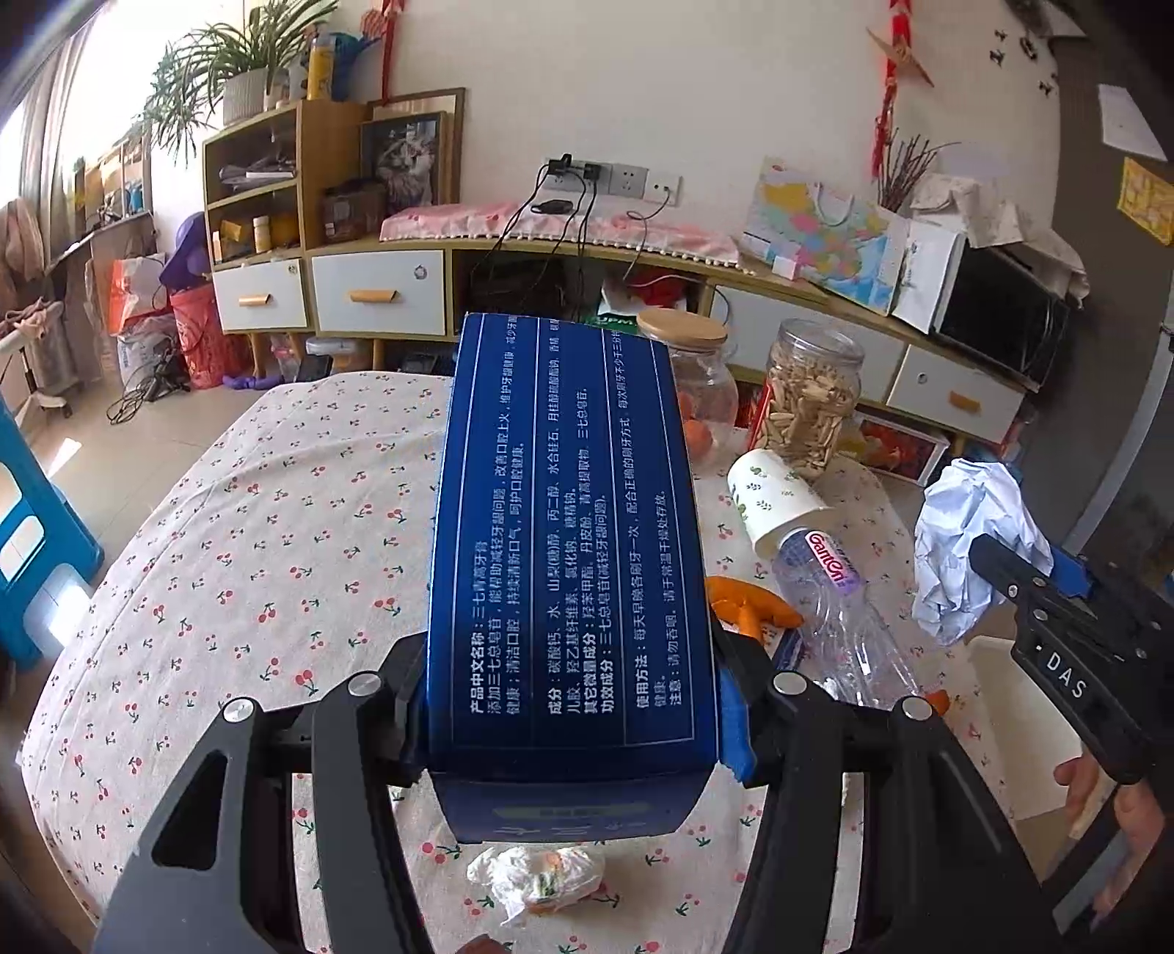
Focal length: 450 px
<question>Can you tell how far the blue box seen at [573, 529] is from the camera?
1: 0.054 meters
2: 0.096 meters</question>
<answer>2</answer>
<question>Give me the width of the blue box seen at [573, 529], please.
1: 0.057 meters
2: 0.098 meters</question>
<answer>1</answer>
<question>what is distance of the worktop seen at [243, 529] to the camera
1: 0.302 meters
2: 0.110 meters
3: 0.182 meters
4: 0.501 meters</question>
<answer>1</answer>
